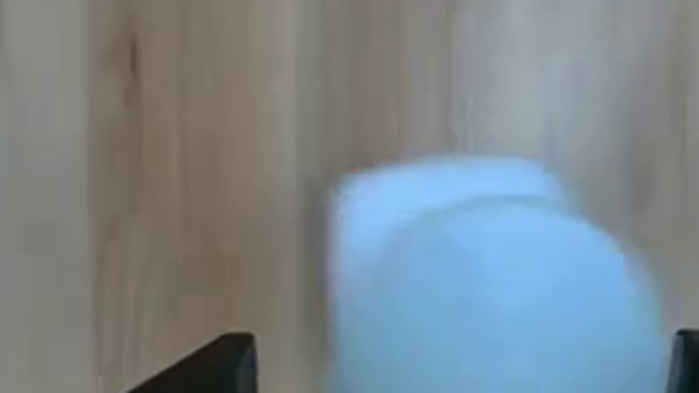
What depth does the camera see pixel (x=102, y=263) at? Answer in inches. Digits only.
6.9
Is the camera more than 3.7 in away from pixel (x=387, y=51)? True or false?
true
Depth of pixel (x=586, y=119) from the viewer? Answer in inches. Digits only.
7.0
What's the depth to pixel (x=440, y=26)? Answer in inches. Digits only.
6.9
